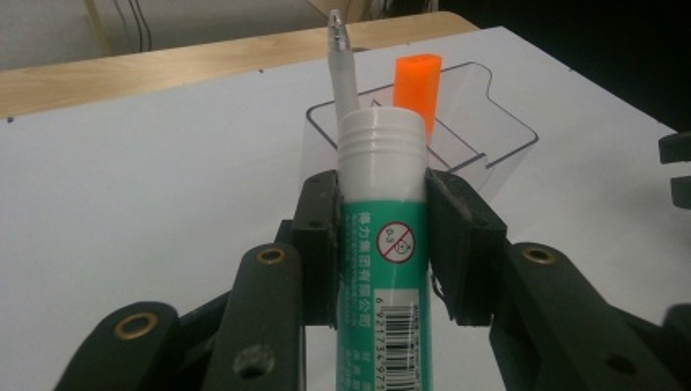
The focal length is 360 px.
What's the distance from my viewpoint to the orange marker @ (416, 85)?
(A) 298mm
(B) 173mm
B
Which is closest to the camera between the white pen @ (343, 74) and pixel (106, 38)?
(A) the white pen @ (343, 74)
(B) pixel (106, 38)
A
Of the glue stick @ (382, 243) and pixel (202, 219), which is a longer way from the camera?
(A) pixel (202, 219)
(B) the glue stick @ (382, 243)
A
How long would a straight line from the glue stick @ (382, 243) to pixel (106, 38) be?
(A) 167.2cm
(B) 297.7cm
A
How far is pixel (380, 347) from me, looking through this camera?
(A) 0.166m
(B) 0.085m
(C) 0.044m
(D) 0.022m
B
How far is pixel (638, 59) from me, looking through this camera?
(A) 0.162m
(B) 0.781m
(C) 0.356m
B
